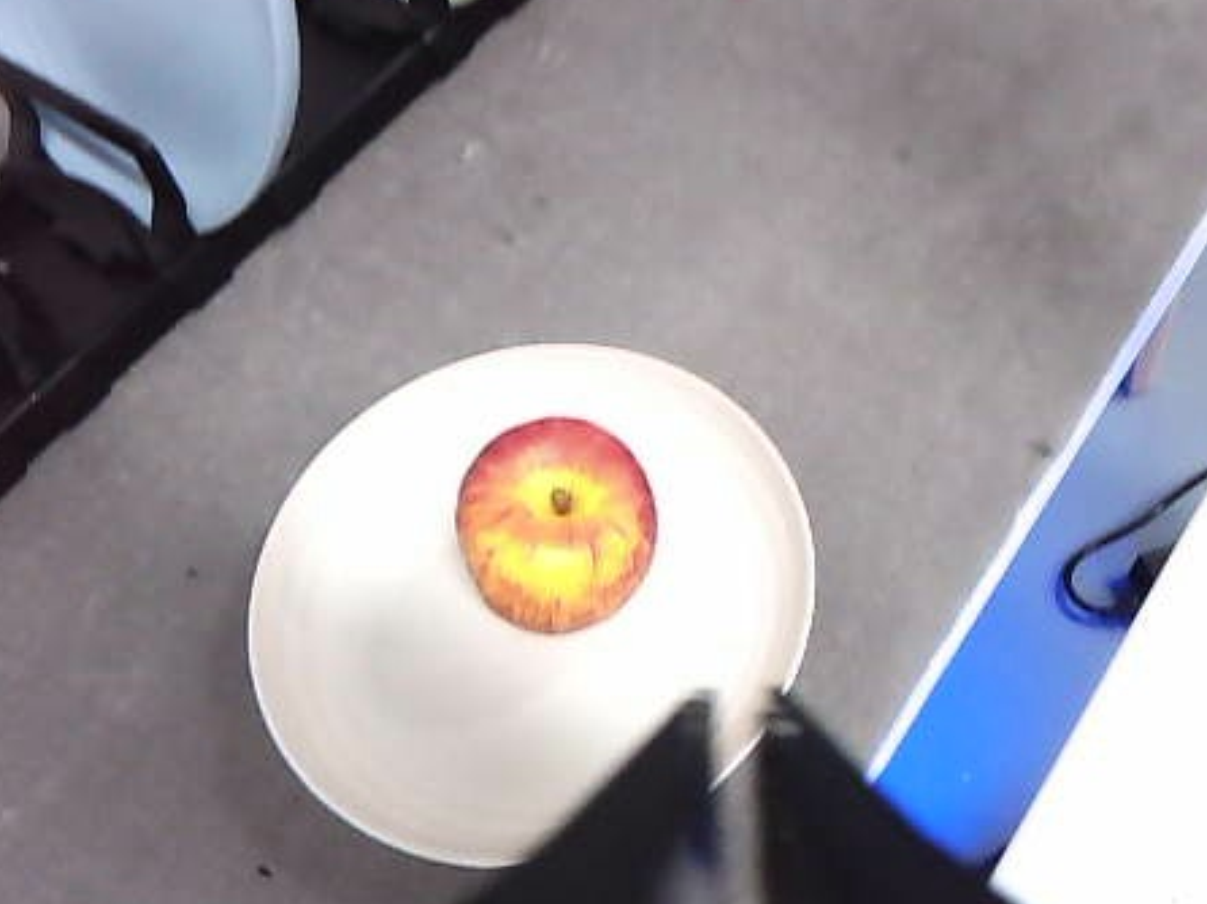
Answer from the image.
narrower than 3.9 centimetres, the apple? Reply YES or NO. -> NO.
